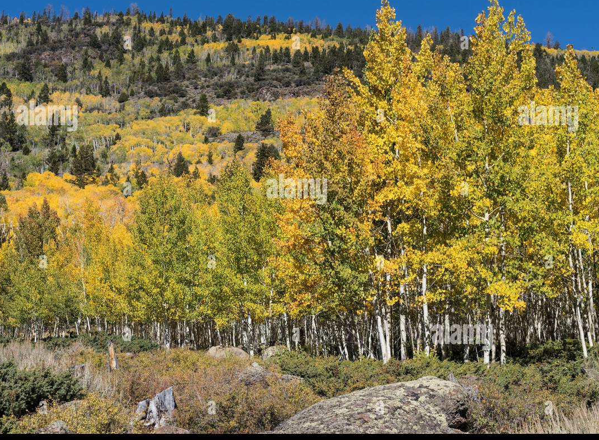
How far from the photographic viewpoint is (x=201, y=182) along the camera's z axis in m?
79.5

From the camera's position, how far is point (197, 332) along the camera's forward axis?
134 ft

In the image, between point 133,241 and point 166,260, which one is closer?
point 166,260

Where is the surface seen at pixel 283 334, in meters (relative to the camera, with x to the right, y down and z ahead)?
(-1.10, 7.82, 33.54)

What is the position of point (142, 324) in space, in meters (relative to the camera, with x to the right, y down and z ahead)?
(-14.87, 9.86, 46.32)

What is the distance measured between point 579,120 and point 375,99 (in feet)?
25.3

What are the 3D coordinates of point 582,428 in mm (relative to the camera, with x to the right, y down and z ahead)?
(4641, 3418, 8075)

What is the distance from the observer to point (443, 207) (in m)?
17.0

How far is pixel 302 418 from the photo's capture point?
9.18 meters

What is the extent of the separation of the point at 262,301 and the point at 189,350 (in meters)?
4.89

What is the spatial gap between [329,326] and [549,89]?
678 inches

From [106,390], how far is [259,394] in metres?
5.42

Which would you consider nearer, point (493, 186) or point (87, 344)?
point (493, 186)

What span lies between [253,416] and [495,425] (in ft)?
16.8

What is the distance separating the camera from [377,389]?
968cm

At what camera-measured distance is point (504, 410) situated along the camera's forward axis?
10.1m

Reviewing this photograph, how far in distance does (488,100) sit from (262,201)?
1267 cm

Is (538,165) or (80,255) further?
(80,255)

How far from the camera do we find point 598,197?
1870 cm

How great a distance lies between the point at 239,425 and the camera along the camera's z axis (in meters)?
11.0

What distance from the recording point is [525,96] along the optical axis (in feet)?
64.8

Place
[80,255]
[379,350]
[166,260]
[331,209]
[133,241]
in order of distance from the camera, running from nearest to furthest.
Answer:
[331,209], [379,350], [166,260], [133,241], [80,255]

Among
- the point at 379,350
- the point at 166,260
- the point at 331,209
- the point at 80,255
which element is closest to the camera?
the point at 331,209
